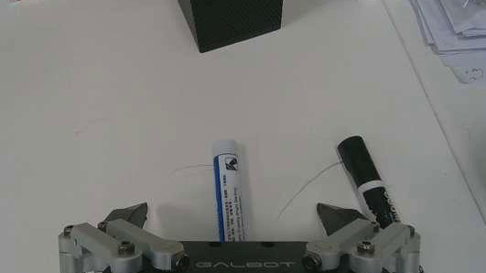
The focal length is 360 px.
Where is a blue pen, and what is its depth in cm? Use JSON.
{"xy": [227, 190], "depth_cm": 21.5}
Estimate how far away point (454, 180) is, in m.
0.22
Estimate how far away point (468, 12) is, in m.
0.27
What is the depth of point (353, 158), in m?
0.22
